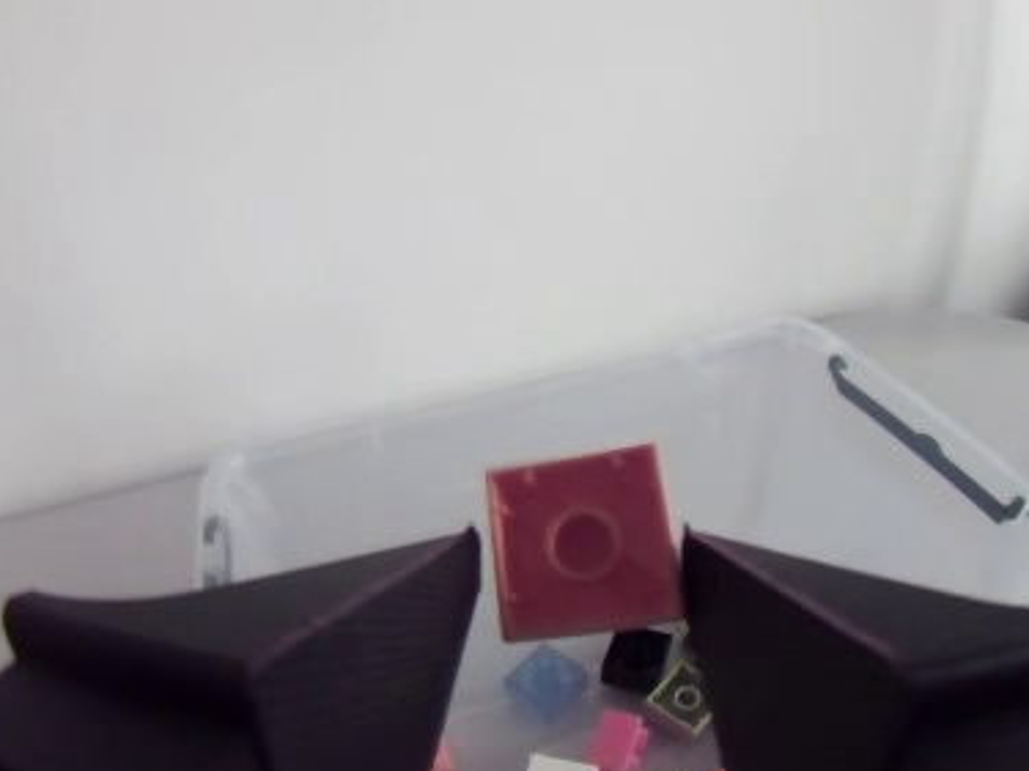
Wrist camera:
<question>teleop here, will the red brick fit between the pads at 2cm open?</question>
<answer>no</answer>
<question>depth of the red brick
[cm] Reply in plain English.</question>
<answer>The z-distance from the camera to the red brick is 10.4cm.</answer>
